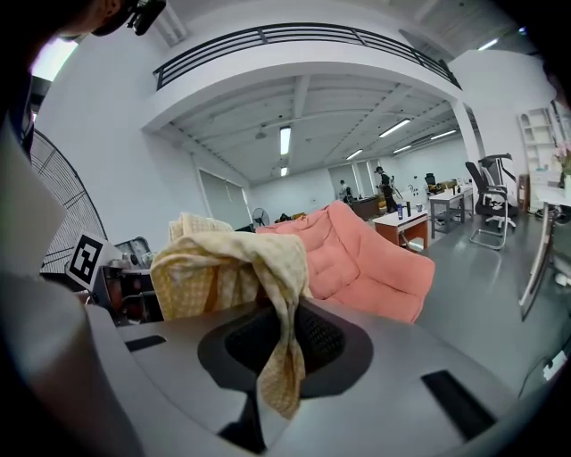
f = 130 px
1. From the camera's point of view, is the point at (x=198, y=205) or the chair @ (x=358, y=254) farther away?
the point at (x=198, y=205)
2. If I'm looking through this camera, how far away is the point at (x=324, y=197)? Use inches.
207.6 inches
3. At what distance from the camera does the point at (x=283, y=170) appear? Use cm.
475.2 centimetres
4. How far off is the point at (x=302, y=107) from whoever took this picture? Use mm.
1770 millimetres
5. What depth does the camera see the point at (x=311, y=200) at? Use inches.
207.3 inches
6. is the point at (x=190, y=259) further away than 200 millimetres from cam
no
